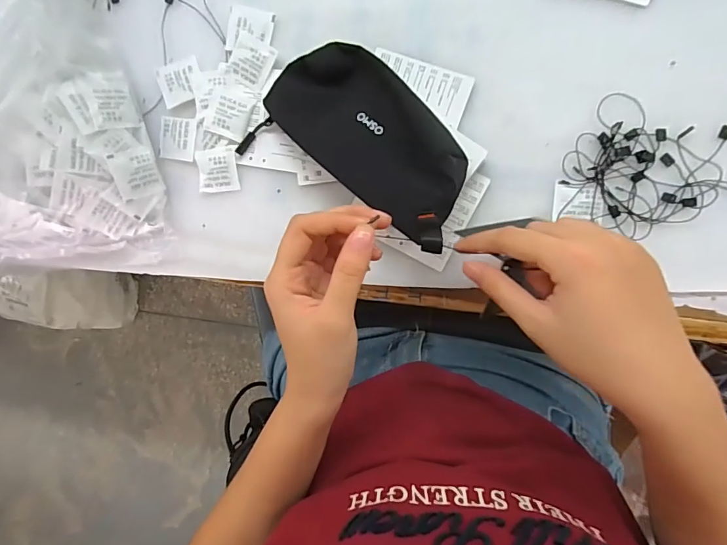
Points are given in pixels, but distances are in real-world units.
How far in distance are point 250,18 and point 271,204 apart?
171 millimetres

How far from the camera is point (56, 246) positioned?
0.43m

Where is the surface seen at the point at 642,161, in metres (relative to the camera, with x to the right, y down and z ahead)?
(0.228, -0.092, 0.361)

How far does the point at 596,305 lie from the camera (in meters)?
0.23

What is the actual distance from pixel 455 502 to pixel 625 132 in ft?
1.04

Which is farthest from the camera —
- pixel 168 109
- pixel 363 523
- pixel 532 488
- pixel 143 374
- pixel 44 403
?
pixel 44 403

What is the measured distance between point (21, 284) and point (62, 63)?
0.92 m

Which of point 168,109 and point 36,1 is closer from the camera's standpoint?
point 36,1

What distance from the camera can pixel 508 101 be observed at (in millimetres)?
376

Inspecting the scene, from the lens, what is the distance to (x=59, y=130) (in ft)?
1.21

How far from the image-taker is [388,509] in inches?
10.13

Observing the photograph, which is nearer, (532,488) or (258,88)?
(532,488)

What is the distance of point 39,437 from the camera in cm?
143.0

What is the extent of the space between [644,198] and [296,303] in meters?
0.30

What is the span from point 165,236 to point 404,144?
0.25m

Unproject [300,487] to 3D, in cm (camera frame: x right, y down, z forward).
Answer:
(-4.6, 15.5, 31.3)

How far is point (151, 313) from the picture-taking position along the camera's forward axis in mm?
1282

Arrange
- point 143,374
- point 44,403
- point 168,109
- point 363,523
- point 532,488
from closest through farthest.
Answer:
point 363,523 < point 532,488 < point 168,109 < point 143,374 < point 44,403

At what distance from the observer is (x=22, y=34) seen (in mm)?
340

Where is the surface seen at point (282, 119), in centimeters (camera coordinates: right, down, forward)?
(-7.1, -13.5, 37.9)

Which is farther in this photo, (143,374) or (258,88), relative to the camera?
(143,374)

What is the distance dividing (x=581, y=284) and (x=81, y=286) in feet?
3.98

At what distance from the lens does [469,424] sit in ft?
1.08
